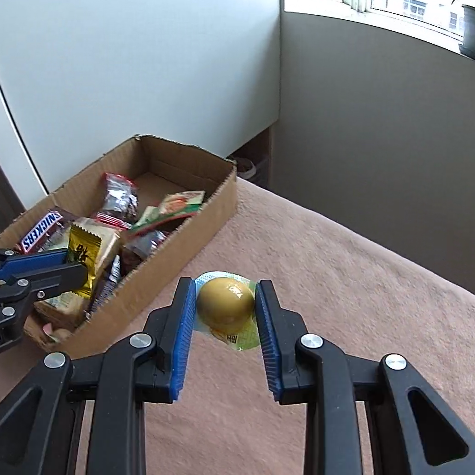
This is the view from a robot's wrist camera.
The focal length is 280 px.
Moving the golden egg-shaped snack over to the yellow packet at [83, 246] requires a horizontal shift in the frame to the left.
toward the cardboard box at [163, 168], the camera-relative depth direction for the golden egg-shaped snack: farther
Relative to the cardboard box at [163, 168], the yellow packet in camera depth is closer.
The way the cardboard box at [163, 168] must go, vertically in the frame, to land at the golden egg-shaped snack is down.
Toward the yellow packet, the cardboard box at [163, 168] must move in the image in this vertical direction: down.
